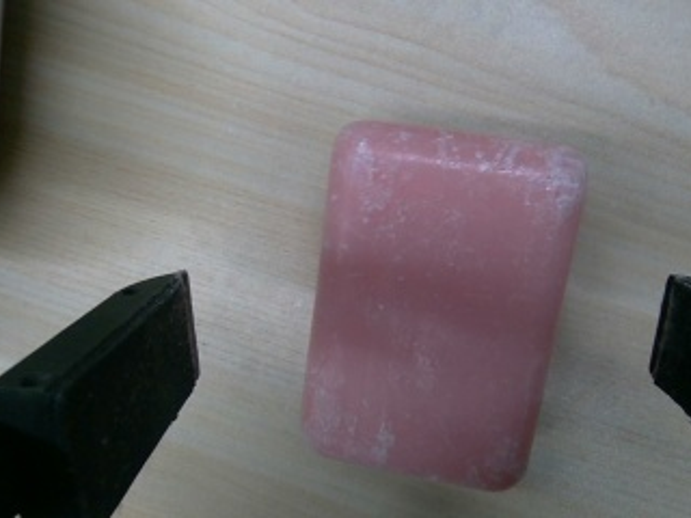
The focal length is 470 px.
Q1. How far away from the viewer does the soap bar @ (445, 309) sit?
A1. 9.5 centimetres

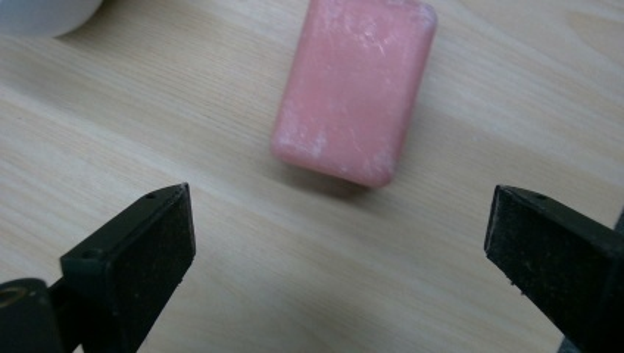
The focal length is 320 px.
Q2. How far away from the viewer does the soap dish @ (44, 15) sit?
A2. 13.5 centimetres

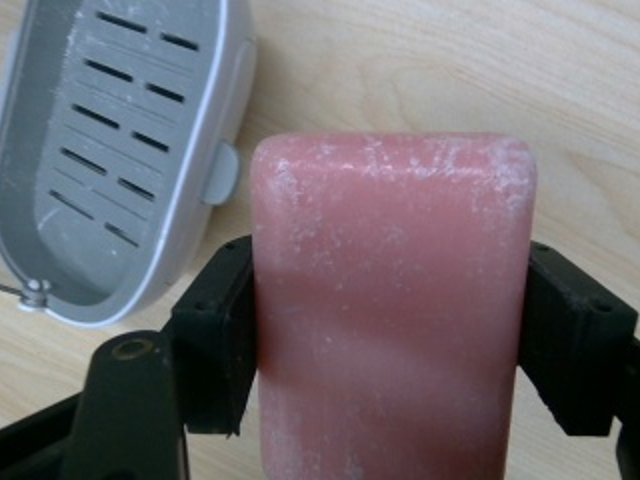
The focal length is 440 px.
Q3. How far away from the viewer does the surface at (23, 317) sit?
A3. 21.0 centimetres

